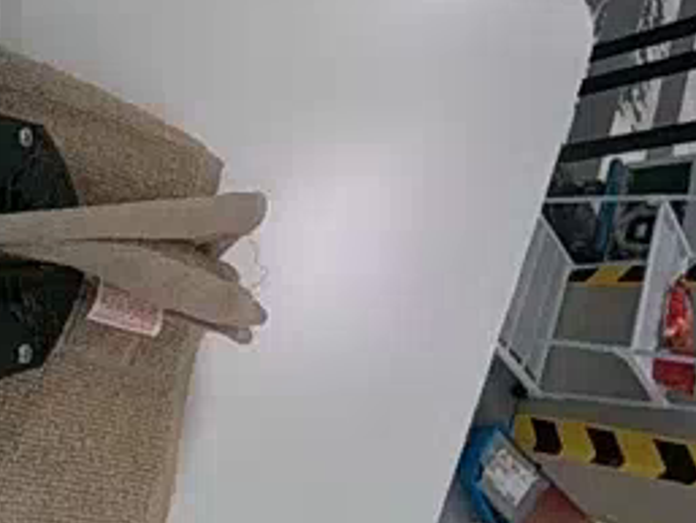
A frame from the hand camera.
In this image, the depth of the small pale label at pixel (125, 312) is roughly 22 centimetres.
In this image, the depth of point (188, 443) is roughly 28 centimetres.
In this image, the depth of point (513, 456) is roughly 190 centimetres.
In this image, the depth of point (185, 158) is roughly 26 centimetres.
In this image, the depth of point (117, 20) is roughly 26 centimetres.
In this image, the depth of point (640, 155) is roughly 288 centimetres.
